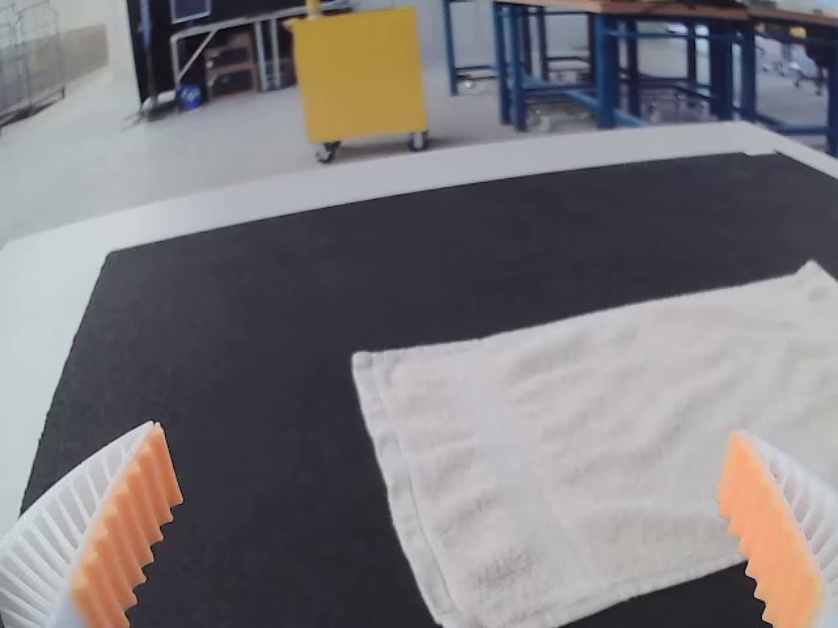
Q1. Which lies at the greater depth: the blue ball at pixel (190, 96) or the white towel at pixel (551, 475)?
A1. The blue ball

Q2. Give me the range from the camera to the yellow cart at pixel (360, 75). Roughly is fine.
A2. 3541 millimetres

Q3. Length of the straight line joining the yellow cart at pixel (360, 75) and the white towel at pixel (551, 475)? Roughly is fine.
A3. 3475 millimetres

